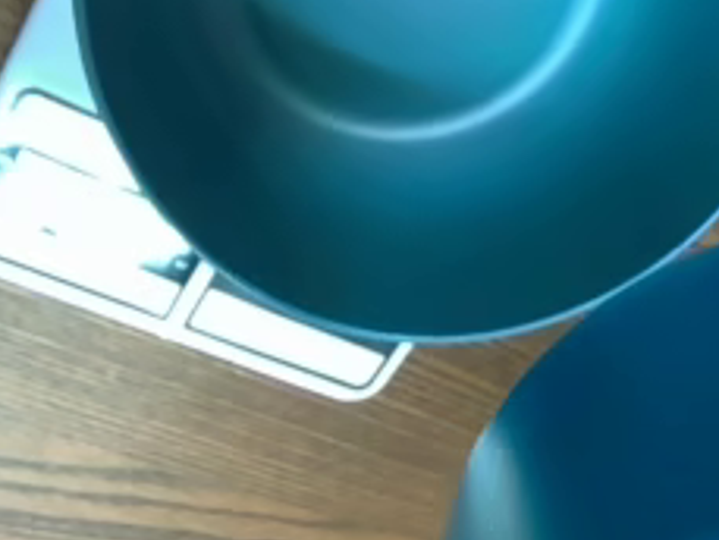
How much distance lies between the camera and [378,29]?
10.83 inches

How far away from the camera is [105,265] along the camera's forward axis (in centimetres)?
31.4

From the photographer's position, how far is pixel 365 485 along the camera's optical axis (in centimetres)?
39.3

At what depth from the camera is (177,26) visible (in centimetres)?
24.5

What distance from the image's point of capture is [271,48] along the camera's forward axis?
0.887 ft

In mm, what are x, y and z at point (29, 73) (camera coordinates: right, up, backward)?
(-88, 53, -279)

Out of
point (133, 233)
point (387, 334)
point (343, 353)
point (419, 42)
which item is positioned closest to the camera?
point (387, 334)

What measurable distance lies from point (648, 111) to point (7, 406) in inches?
8.89

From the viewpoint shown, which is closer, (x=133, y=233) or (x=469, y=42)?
(x=469, y=42)

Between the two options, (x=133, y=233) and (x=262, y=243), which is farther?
(x=133, y=233)

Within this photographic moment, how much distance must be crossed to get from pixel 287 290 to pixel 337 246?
0.028 meters

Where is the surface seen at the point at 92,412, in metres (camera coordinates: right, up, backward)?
(-0.089, -0.048, -0.355)

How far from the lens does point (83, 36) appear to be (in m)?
0.200

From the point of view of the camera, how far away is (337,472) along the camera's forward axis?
0.388m

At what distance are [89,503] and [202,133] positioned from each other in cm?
17.8

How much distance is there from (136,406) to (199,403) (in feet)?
0.069

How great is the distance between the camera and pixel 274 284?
0.236 metres

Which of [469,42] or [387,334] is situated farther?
[469,42]

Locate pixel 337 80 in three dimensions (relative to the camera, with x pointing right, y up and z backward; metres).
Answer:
(-0.006, 0.052, -0.278)

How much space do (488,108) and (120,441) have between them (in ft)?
0.573

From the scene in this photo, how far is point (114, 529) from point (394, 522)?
0.104 metres

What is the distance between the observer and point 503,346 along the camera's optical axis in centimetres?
37.7

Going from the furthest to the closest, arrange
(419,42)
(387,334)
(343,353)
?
(343,353) > (419,42) > (387,334)
